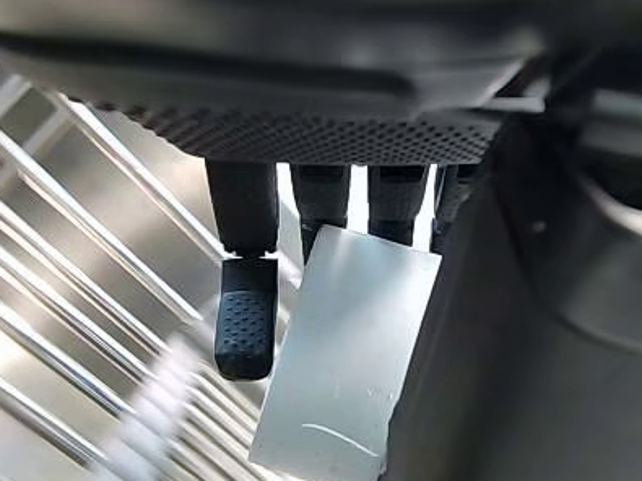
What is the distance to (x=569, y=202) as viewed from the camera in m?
0.044

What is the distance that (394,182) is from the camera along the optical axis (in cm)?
12.7

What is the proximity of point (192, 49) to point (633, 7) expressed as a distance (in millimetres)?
38

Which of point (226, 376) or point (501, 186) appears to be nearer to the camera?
point (501, 186)

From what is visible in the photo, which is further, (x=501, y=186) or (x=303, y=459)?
(x=303, y=459)

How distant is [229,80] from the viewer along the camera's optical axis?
52 mm

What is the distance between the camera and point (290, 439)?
0.110 m

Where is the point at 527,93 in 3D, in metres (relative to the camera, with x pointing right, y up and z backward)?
(0.021, 0.015, -0.049)

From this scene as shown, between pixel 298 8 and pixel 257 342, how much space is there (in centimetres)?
10.3

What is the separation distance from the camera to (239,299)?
0.465 ft

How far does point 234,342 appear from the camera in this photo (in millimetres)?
136

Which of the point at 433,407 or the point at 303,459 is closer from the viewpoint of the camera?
the point at 433,407

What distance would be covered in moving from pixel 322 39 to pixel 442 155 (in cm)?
3.9

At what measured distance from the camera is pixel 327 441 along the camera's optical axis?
0.357ft

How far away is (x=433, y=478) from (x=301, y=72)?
0.168ft

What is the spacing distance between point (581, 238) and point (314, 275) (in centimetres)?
8.8

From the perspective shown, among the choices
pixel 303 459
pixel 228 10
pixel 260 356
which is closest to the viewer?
pixel 228 10

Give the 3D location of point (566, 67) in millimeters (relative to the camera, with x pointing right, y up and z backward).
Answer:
(23, 16, -45)

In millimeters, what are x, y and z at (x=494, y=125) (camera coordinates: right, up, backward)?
(24, 16, -68)

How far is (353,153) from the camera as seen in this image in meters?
0.083

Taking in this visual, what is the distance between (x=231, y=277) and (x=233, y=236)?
0.039ft

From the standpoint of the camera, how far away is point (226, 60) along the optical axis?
49 mm

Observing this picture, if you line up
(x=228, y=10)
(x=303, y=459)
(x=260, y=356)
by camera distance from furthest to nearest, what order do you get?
(x=260, y=356) → (x=303, y=459) → (x=228, y=10)
